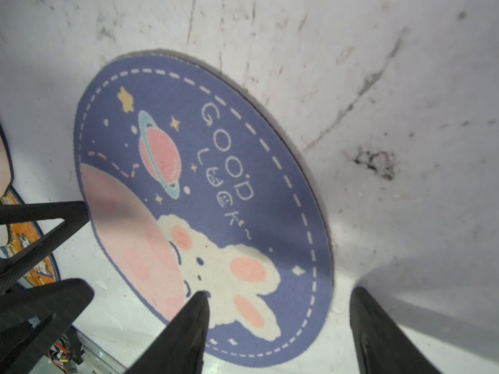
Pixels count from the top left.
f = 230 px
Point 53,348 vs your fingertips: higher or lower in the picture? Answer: lower
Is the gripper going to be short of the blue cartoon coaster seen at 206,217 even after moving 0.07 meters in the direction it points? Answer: no
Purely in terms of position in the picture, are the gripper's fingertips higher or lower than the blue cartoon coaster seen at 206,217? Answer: lower
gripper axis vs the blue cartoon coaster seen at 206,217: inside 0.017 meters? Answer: no
